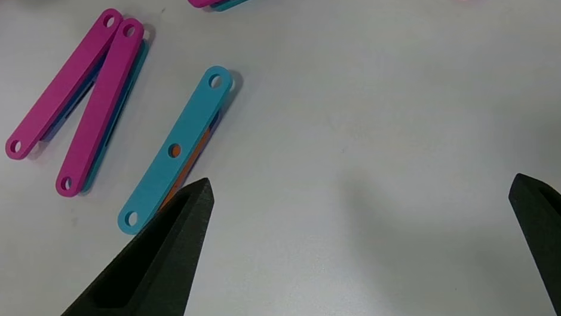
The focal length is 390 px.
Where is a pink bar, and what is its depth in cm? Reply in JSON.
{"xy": [91, 49], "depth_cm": 26.8}
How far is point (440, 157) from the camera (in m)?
0.211
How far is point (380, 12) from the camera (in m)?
0.232
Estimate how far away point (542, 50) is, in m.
0.206
